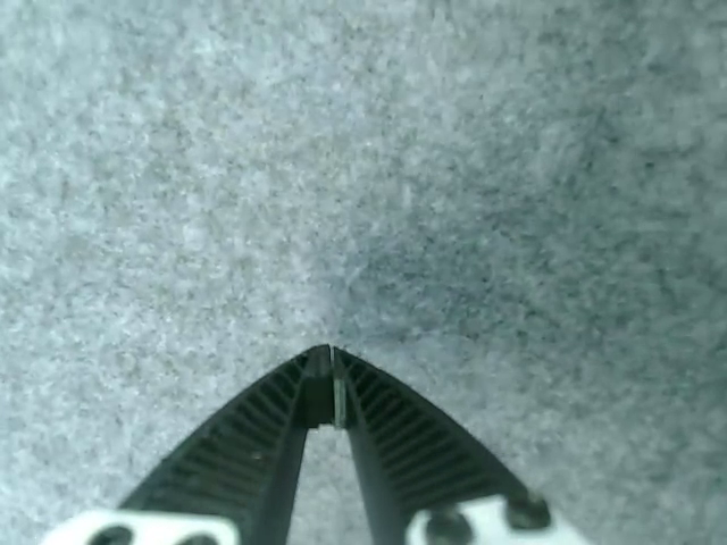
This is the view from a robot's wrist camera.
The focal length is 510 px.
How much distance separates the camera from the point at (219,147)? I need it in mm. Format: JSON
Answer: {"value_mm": 123}
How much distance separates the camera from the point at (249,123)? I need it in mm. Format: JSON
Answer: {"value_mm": 122}
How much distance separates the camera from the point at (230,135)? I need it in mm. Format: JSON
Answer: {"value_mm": 123}
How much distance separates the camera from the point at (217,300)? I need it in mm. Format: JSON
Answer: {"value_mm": 133}
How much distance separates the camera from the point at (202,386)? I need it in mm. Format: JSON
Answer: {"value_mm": 138}
